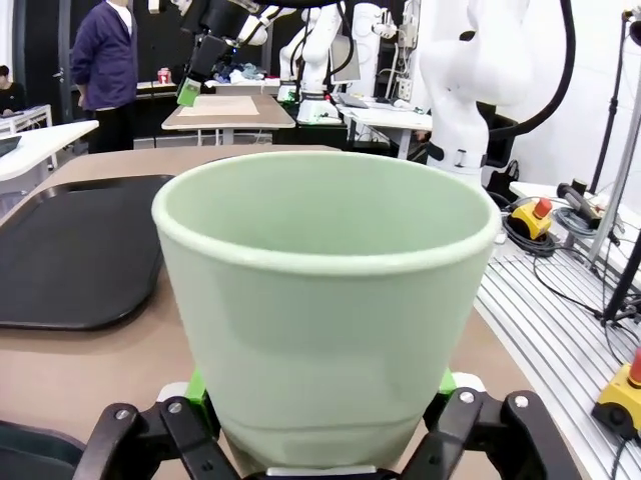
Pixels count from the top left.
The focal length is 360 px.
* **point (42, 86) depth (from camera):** 331 cm
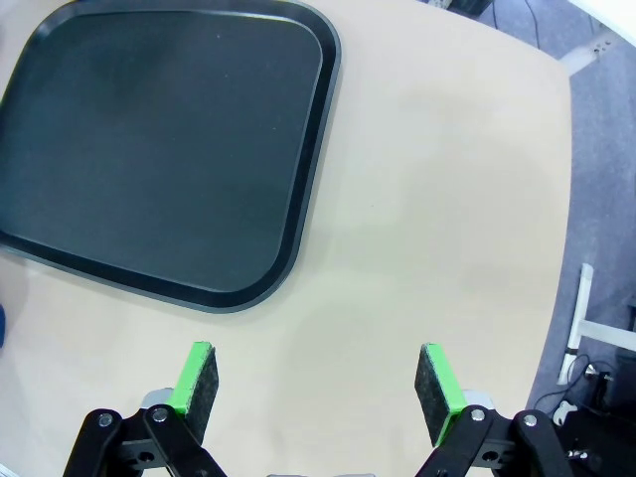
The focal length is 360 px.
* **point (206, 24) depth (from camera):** 27 cm
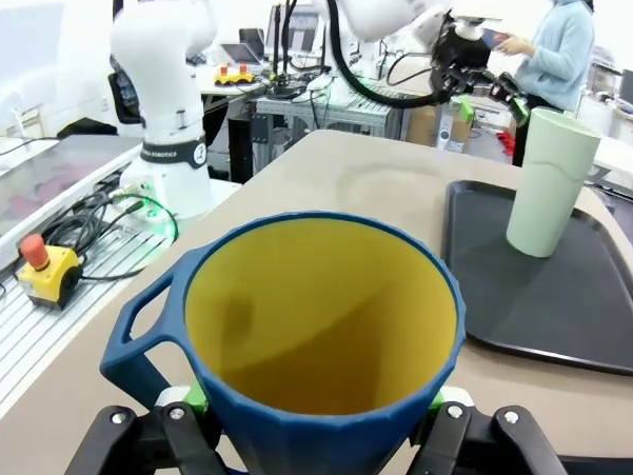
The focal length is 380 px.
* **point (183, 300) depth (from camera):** 10 cm
